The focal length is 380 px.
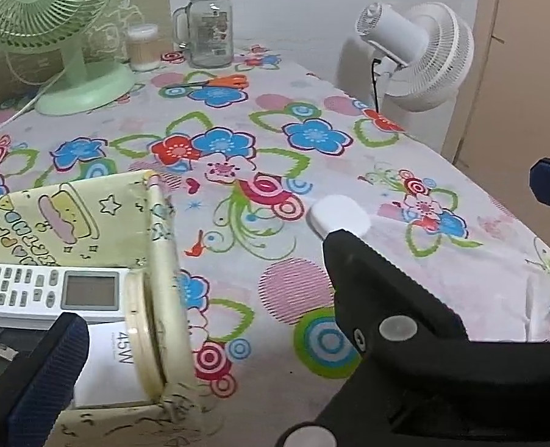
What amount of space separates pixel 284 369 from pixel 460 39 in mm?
774

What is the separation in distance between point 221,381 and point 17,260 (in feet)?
0.55

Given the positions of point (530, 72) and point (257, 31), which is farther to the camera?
point (530, 72)

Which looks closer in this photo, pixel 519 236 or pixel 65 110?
pixel 519 236

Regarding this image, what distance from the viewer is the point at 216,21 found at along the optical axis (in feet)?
1.76

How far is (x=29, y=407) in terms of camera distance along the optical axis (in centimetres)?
6.6

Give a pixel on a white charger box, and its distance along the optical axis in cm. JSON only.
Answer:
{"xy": [107, 361], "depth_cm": 18.9}

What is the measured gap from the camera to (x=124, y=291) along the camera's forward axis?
17.5 centimetres

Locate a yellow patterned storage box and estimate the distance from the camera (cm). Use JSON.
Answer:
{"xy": [27, 227], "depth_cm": 21.0}

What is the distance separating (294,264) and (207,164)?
15.0 cm

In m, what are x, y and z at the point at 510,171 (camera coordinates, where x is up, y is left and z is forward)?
(0.178, -0.863, 1.163)

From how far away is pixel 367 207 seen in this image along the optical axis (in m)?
0.35

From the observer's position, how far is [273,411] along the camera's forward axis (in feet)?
0.70

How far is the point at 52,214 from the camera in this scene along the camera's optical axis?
0.21m

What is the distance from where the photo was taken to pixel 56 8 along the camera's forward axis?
33.9cm

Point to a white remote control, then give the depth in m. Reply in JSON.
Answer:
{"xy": [46, 288], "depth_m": 0.214}

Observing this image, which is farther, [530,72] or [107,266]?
[530,72]

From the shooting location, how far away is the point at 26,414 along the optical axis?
0.210 feet

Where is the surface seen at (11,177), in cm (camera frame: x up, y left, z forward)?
(5.2, 30.4, 35.5)

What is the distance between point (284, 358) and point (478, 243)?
21.3 centimetres
